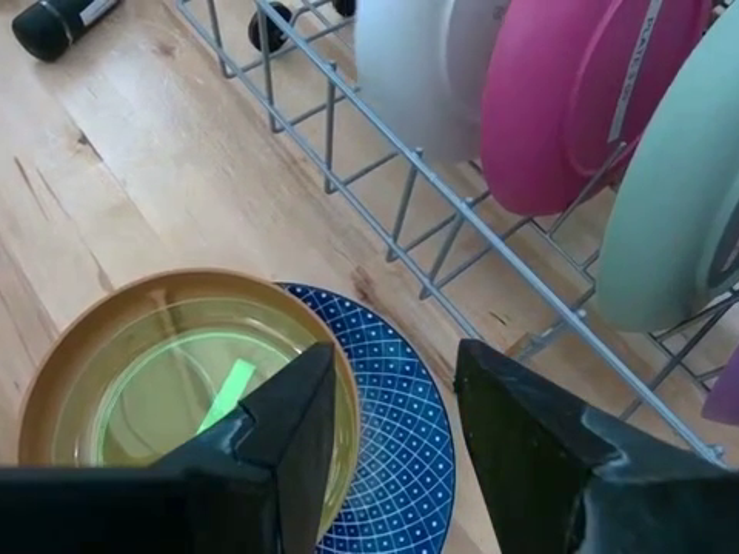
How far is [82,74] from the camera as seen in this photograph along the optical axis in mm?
418

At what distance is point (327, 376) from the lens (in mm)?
83

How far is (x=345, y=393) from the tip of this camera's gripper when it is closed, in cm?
19.4

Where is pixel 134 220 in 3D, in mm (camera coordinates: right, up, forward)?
(-174, 42, 363)

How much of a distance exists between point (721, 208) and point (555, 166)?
3.48 inches

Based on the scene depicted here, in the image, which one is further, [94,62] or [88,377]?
[94,62]

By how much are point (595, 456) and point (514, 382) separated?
0.022 m

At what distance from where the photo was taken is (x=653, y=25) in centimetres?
25.5

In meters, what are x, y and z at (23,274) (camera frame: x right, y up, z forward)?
(-0.239, 0.002, 0.336)

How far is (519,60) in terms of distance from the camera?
9.52 inches

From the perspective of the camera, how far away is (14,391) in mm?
303

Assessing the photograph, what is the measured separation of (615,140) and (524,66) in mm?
88

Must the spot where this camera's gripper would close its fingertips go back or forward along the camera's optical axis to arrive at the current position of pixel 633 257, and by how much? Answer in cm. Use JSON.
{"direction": "forward", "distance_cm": 11.6}

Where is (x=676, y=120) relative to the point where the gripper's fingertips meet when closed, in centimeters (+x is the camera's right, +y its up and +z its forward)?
(11.6, 8.1, 9.3)

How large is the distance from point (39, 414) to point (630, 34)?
1.187 feet

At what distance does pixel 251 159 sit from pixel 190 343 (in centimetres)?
16.8

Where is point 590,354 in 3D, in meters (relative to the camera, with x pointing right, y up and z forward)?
(0.154, -0.054, 0.351)

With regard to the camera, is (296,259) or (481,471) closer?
(481,471)

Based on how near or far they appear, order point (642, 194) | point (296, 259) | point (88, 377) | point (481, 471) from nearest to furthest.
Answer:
point (481, 471) → point (642, 194) → point (88, 377) → point (296, 259)

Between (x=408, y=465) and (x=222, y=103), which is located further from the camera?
(x=222, y=103)

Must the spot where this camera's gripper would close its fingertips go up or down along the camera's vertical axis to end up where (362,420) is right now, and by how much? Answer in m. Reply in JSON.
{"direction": "down", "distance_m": 0.072}

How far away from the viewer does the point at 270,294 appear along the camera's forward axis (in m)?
0.312

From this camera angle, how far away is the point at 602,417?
0.070 m

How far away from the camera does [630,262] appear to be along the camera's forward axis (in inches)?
8.95

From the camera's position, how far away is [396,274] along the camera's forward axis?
369mm

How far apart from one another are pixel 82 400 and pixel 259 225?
0.543 feet

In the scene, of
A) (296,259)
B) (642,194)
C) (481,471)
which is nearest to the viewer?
(481,471)
